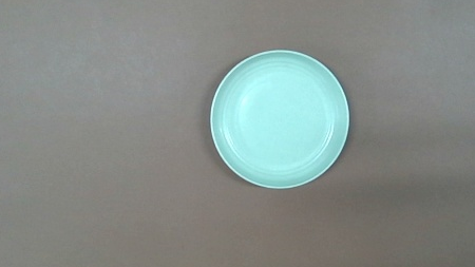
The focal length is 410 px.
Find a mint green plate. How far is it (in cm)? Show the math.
Pixel: (279, 118)
Opposite edges: (211, 119), (348, 119)
Size in pixels = 348 - 211 = 137 px
Actual size: about 19.9 cm
Depth = focal length * actual size / size in pixels = 410 * 19.9 / 137 = 59.6 cm
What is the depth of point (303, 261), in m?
0.642
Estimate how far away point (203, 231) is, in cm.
63.4
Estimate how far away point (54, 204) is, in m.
0.625
